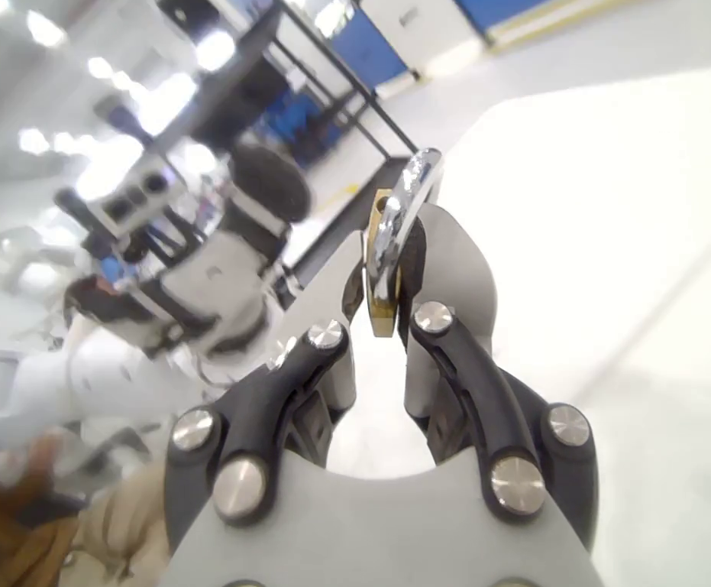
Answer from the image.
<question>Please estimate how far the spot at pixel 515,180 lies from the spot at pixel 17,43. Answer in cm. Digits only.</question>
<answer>617.0</answer>
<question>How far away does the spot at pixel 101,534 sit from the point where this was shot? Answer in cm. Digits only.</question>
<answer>85.6</answer>
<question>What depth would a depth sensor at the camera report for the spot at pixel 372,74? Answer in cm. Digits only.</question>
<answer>387.6</answer>
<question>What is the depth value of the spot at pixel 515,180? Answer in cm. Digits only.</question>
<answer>42.4</answer>
